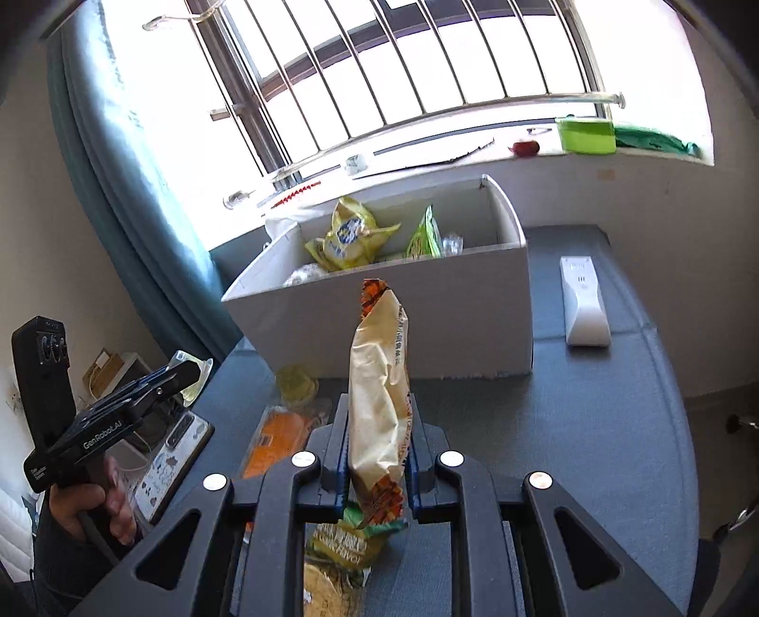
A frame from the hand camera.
<question>Which of the green packet at pixel (425, 240) or the cream snack packet at pixel (380, 412) would a ball rolled straight from the camera at constant speed hit first, if aimed at each in turn?</question>
<answer>The cream snack packet</answer>
<question>Which side of the image has the white remote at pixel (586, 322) in it, right or left?</question>
<answer>Right</answer>
<question>Measuring how far the white remote is from the green packet at pixel (425, 240), with the tape's end hooked on the green packet at pixel (425, 240), which way does the tape run across the photo: right or left?</question>
<answer>Right</answer>
<question>If depth keying removed only the more distant of the green packet at pixel (425, 240) and the cream snack packet at pixel (380, 412), would the cream snack packet at pixel (380, 412) stay in the picture?</question>
<answer>Yes</answer>
